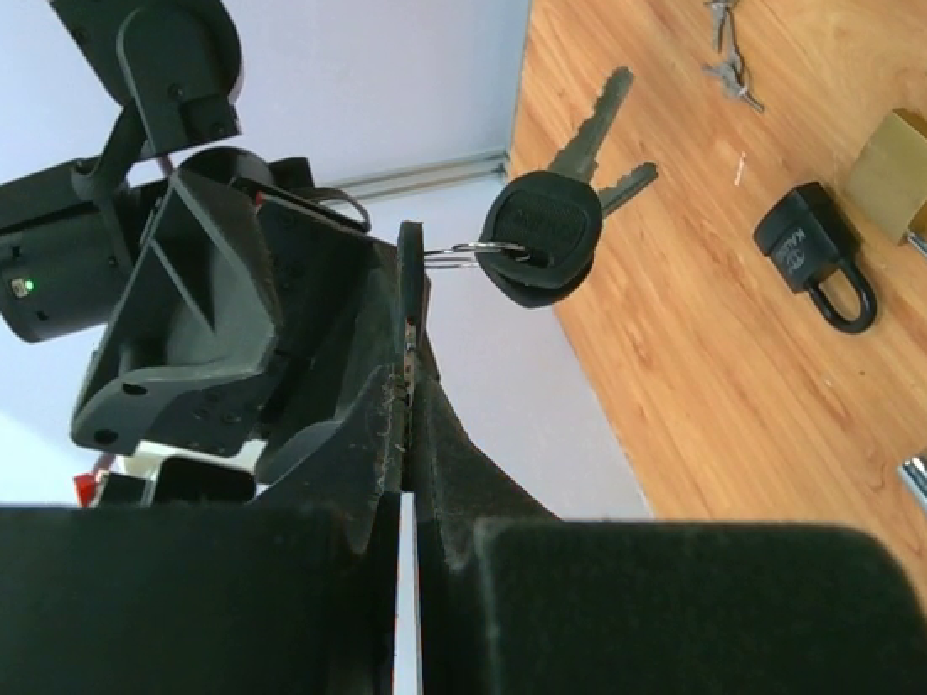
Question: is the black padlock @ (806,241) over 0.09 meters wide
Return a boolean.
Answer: false

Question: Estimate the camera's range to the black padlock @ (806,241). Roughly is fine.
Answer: 43 centimeters

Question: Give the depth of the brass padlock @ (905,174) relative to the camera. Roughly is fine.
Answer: 36 centimeters

